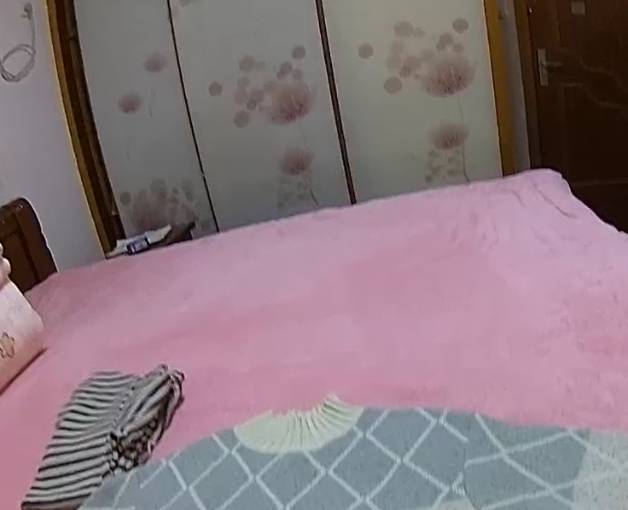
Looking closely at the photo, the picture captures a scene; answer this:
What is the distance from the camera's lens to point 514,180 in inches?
62.41

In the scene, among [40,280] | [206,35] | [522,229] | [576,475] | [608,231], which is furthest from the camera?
[206,35]

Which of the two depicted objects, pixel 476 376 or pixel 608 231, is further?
pixel 608 231

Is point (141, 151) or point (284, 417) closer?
point (284, 417)

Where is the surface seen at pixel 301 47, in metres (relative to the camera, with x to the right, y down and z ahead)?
(-0.112, -0.970, 2.311)

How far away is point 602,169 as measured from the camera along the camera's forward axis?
2770mm

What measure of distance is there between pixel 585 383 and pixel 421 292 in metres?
0.419

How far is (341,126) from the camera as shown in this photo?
2.400 m

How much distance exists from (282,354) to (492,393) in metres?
0.381

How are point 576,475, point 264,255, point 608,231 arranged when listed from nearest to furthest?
point 576,475 → point 608,231 → point 264,255

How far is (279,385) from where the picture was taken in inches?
30.27

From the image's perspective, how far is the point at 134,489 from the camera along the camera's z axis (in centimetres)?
60.3

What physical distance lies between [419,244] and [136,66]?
2033 millimetres

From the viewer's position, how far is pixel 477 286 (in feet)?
2.929

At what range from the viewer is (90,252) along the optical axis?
2708 mm

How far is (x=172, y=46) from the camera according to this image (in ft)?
7.991

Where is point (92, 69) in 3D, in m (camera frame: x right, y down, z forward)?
(-1.254, -1.067, 2.570)

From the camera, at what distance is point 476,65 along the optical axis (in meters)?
2.172

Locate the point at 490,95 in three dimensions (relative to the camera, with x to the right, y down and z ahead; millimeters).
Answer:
(732, -751, 2204)

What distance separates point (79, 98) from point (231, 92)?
921 mm

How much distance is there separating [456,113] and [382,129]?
0.336 m

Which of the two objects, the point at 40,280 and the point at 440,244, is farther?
the point at 40,280

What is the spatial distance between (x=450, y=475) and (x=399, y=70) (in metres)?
2.083
